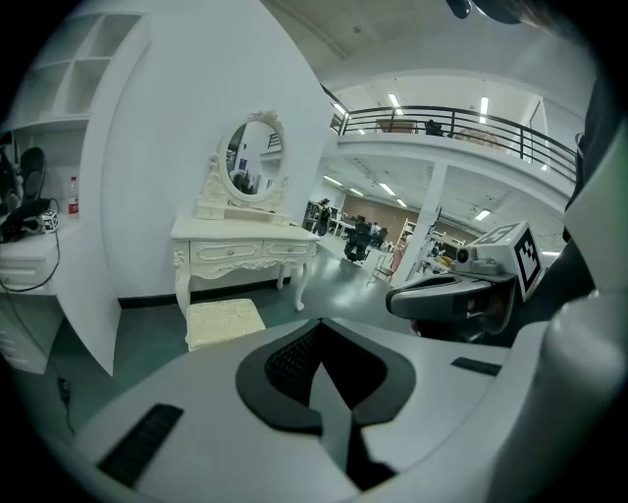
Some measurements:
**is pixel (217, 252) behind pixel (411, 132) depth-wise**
no

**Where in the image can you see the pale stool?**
(224, 320)

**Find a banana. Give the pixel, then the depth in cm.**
This photo doesn't show any banana.

